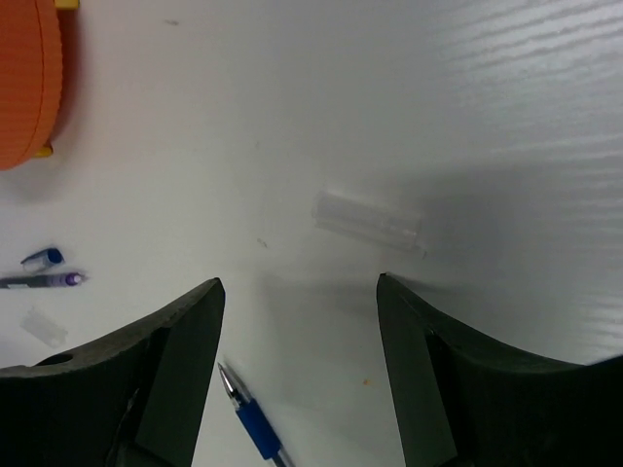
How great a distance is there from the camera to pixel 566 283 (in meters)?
0.125

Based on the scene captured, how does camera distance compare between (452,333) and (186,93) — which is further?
(186,93)

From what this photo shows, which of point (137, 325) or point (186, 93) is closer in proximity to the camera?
point (137, 325)

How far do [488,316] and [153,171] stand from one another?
171mm

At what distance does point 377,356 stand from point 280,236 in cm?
6.7

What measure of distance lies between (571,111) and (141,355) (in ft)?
0.438

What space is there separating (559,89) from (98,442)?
144 millimetres

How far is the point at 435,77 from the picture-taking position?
0.421ft

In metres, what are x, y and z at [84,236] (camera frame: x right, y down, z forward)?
(-0.145, 0.000, 0.241)

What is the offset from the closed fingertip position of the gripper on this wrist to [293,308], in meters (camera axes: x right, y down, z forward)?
(-0.004, 0.014, 0.030)

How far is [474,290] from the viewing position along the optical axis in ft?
0.456

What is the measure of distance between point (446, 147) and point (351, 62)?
46mm

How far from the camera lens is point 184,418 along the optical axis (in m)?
0.103

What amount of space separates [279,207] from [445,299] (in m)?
0.078

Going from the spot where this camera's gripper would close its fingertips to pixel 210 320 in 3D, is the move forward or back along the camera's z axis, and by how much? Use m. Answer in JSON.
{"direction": "back", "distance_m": 0.020}

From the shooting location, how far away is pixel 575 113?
113 millimetres

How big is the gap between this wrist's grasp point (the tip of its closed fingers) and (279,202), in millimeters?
40

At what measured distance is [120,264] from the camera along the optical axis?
0.756ft

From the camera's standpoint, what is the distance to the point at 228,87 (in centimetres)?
16.6

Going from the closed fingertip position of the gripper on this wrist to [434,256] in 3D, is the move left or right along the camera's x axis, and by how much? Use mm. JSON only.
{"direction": "right", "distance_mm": 50}

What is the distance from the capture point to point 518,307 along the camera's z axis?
0.438 ft

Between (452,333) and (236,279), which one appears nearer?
(452,333)

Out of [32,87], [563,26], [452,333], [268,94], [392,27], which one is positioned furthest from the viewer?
[32,87]

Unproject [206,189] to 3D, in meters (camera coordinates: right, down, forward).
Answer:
(-0.051, -0.023, 0.185)

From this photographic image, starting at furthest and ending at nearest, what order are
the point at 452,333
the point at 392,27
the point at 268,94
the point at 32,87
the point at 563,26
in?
the point at 32,87 → the point at 268,94 → the point at 392,27 → the point at 563,26 → the point at 452,333

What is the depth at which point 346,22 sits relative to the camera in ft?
0.450

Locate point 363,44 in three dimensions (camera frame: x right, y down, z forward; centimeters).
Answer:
(1.8, -6.9, 13.6)
